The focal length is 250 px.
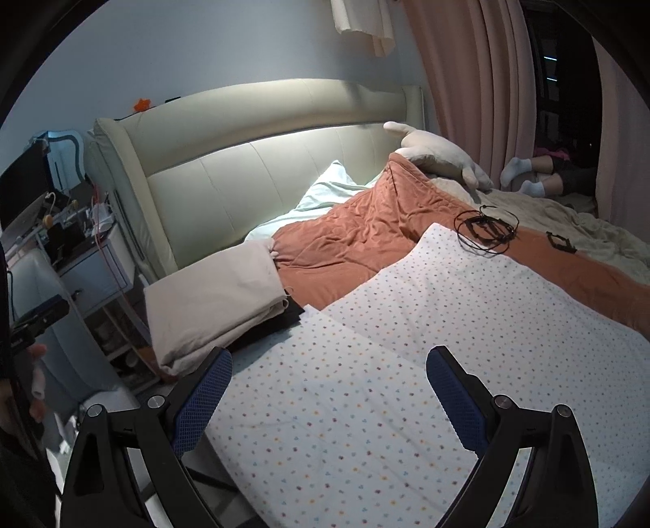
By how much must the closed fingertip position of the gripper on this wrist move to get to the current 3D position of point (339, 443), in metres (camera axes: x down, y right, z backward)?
(0.219, 0.016, -0.202)

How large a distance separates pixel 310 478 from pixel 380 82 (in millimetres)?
1753

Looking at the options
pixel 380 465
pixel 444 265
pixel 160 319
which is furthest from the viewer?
pixel 444 265

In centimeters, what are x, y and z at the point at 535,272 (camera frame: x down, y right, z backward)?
(-2.1, 60.7, -54.7)

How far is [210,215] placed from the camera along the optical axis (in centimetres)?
79.9

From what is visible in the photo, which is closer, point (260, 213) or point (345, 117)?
point (260, 213)

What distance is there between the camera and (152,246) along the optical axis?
2.156 feet

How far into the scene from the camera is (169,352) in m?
0.38

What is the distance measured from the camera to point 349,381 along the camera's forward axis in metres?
0.42

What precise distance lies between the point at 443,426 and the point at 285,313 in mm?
405

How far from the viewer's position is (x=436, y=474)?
258 mm

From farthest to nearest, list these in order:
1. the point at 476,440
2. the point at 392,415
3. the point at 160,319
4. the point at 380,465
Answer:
the point at 160,319 > the point at 392,415 > the point at 380,465 > the point at 476,440

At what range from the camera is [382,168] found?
126.0 centimetres

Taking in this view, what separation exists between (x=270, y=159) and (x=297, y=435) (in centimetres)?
92.5

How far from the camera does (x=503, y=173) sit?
3.568ft

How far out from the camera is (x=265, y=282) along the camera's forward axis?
53.3 centimetres

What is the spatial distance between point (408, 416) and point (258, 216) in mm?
835

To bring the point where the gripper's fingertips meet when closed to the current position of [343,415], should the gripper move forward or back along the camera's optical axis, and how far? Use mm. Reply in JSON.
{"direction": "forward", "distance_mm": 241}

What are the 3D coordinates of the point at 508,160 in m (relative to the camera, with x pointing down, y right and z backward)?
(-0.689, 1.038, -1.043)

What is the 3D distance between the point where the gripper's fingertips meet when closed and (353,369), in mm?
341

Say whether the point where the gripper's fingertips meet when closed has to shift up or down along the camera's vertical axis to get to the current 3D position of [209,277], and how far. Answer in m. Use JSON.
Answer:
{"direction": "up", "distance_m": 0.041}

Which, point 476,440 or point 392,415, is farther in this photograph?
point 392,415

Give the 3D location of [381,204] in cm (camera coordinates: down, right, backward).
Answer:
(-28.4, 19.9, -90.0)

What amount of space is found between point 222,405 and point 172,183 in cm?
72.9

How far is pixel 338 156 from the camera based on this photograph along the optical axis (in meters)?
1.06

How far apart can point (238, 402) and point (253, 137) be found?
2.999 ft

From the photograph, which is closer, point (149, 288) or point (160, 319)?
point (160, 319)
